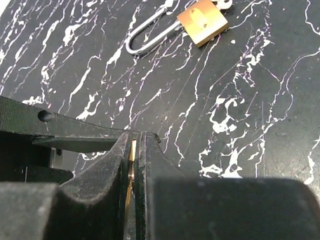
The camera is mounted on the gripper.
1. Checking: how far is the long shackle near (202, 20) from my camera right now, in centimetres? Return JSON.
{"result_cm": 32.8}
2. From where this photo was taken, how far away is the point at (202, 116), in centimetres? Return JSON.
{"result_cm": 31.0}
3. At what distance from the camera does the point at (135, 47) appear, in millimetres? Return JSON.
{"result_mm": 384}
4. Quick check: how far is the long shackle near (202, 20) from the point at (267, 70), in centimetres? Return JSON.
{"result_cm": 9.9}
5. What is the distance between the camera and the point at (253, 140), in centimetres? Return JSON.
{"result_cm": 27.7}
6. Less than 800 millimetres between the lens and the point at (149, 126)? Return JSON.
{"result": true}
